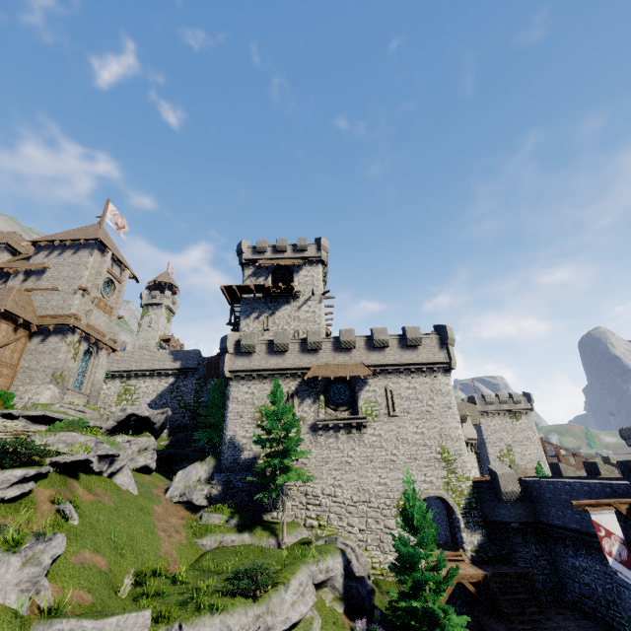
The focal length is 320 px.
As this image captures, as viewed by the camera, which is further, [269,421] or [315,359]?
[315,359]

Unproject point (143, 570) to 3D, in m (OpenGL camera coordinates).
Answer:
(-7.92, -11.73, -14.52)

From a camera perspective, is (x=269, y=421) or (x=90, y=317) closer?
(x=269, y=421)

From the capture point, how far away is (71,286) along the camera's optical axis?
2866 cm

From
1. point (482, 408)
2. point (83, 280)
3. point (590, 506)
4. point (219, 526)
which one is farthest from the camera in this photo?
point (482, 408)

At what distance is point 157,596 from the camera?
507 inches

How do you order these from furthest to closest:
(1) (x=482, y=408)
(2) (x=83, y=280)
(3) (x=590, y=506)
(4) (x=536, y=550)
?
(1) (x=482, y=408) > (2) (x=83, y=280) > (4) (x=536, y=550) > (3) (x=590, y=506)

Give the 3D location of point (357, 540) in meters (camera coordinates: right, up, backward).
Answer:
(2.94, -15.79, -22.11)

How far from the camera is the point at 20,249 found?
32031mm

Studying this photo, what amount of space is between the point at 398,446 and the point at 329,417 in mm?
5946

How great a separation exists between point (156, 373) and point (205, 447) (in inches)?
496

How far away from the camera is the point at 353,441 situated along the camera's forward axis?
83.9ft

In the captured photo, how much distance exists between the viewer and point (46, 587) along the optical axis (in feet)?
32.9

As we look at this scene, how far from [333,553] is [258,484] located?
26.5 ft

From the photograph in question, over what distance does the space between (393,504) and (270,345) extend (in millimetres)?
16025

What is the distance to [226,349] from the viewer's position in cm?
2852

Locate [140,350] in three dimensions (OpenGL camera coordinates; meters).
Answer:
(-35.50, -7.10, -64.00)

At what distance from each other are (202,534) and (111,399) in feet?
93.7

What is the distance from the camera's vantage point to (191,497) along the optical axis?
22.7 m

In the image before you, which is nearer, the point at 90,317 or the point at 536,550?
the point at 536,550

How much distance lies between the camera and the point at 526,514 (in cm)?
2211

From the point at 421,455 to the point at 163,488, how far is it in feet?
68.4

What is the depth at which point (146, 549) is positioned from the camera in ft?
52.1
